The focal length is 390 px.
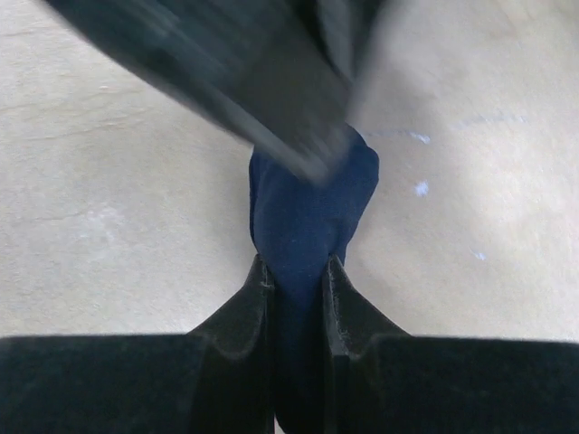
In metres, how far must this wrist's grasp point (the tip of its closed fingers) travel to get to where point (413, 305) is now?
0.053

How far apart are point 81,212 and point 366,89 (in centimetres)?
12.7

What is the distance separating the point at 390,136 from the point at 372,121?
10 mm

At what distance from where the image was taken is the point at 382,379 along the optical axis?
0.037 metres

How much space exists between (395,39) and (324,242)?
9.7 cm

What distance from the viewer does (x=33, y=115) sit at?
0.162 m

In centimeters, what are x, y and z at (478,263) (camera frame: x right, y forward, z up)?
(8.0, 16.3, -2.0)

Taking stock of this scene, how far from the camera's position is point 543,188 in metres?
0.166

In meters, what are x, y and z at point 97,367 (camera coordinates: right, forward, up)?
(-0.016, 0.033, -0.013)

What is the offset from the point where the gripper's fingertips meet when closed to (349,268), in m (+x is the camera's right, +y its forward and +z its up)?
(0.021, 0.012, -0.004)

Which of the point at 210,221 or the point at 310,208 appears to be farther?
the point at 210,221

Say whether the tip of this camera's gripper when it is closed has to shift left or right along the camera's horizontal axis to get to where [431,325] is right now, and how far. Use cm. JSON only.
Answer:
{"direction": "right", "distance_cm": 5.5}

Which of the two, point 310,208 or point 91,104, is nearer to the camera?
point 310,208

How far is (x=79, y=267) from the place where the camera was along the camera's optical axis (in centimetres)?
15.9

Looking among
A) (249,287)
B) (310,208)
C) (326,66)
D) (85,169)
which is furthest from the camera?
(85,169)

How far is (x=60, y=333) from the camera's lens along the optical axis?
0.163 meters

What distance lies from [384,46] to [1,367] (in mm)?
171

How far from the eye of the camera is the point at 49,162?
0.161m

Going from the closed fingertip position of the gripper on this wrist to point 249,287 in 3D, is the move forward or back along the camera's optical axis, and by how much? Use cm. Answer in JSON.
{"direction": "back", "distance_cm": 3.9}

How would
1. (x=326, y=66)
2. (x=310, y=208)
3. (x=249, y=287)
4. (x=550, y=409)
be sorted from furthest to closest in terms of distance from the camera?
(x=310, y=208), (x=249, y=287), (x=326, y=66), (x=550, y=409)

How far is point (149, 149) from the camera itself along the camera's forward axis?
16.2 centimetres

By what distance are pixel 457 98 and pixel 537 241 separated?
0.234ft

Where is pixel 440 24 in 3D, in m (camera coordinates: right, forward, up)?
(0.065, 0.168, 0.083)

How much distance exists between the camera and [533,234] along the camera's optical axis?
0.164 metres

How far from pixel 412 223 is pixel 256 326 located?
0.103 metres

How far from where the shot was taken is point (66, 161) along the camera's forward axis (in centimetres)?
16.1

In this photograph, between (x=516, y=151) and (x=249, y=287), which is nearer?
(x=249, y=287)
